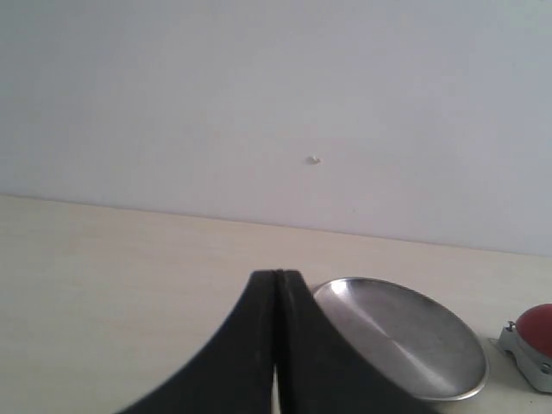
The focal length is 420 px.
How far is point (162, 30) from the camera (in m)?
0.61
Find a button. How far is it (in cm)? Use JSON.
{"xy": [535, 339], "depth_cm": 46.0}
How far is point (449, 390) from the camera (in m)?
0.42
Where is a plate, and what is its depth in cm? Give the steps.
Position in the image: (405, 332)
Edge pixels: (331, 280), (480, 389)
Size in pixels = √((480 - 331)² + (389 - 280)²) = 185 px
Physical size ≈ 20.0 cm
Distance = focal length × physical size / size in pixels = 420 × 20.0 / 185 = 45.4 cm
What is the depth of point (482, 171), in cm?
73.5
